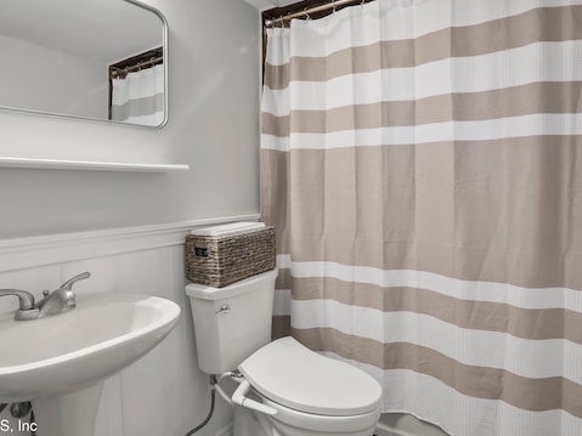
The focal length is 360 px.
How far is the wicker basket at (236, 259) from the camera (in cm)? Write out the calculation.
Edge pixels: (184, 261), (276, 251)
Physical size ≈ 38.0 cm
Size in the image = √((276 − 184)² + (261 − 251)²) = 93 px
Depth = focal length × physical size ÷ size in the image = 360 × 38.0 ÷ 93 = 147.1 cm
